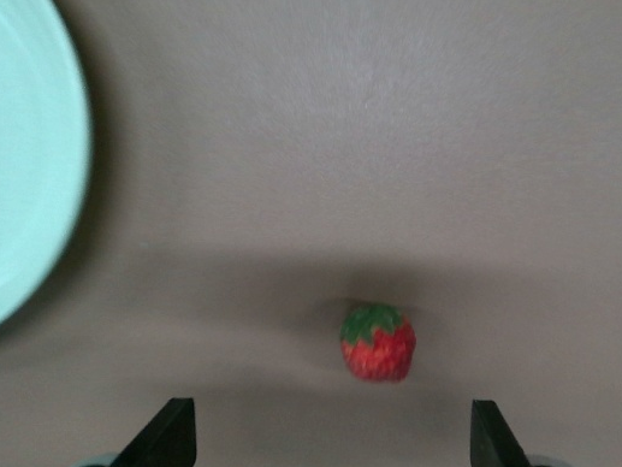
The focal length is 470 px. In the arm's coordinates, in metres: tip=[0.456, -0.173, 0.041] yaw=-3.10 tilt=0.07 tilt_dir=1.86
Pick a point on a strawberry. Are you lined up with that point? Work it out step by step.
Strawberry: pixel (378, 343)
Going straight down, the gripper lands at: (339, 351)
Error right in the image ≈ 0.017 m
Error up in the image ≈ 0.015 m
Image right, in the arm's axes = (cos(yaw), sin(yaw)) = (cos(-3.10), sin(-3.10)) = (-0.999, -0.042)
Image up, in the arm's axes = (-sin(yaw), cos(yaw)) = (0.042, -0.999)
Move = error right × image right + error up × image up = 0.017 × (-0.999, -0.042) + 0.015 × (0.042, -0.999) = (-0.016, -0.016) m
Goal = tip + move = (0.456, -0.173) + (-0.016, -0.016) = (0.440, -0.189) m
Distance to move = √((-0.016)² + (-0.016)²) = 0.023 m
Lined up (within 0.02 m)? 0.023 ≥ 0.02, so no
